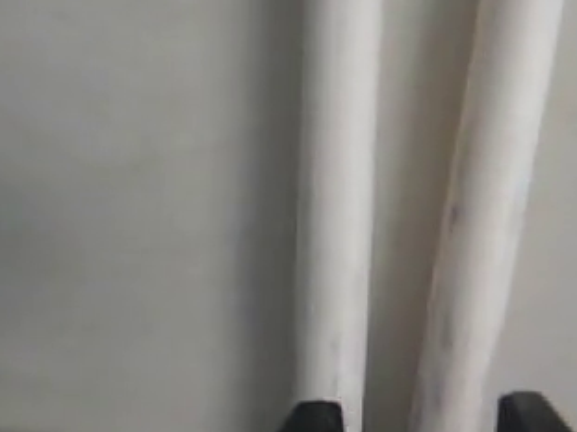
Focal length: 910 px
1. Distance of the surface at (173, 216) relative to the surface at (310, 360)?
3.9 centimetres
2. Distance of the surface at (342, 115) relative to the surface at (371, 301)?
3.7 centimetres
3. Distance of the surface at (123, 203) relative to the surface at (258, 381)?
4.5 centimetres
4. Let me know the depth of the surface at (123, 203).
18.6 centimetres
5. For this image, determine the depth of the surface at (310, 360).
18.2 centimetres
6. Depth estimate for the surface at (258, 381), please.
18.7 centimetres
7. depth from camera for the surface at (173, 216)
18.5 centimetres
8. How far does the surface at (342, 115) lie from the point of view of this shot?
17.2 centimetres
